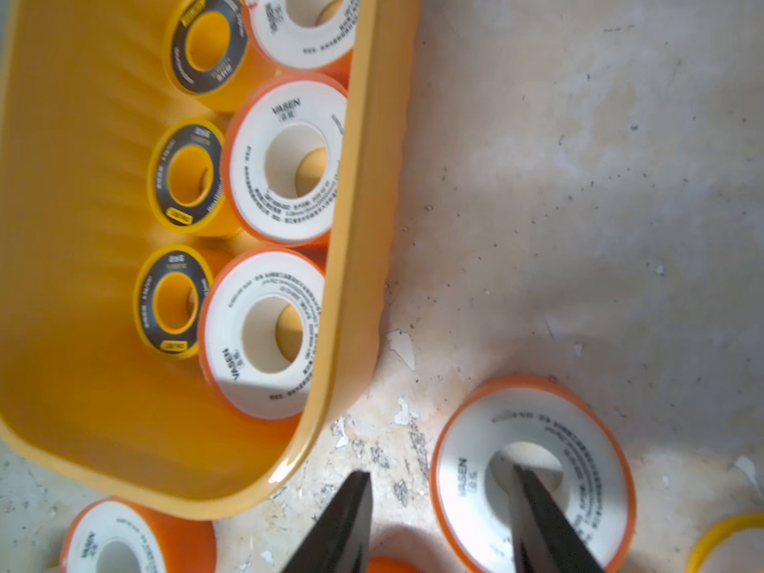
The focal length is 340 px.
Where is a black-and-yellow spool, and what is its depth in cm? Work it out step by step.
Location: (176, 275)
Opposite edges: (155, 350), (190, 247)
Apparent size = sqrt((190 - 155)^2 + (350 - 247)^2) = 109 px
True size: about 5.3 cm
Distance from the camera = focal length * true size / apparent size = 340 * 5.3 / 109 = 16.5 cm
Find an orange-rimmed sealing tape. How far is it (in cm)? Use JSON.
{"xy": [285, 135], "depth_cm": 15.3}
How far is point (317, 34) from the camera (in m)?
0.149
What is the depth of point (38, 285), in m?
0.145
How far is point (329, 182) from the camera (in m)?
0.143
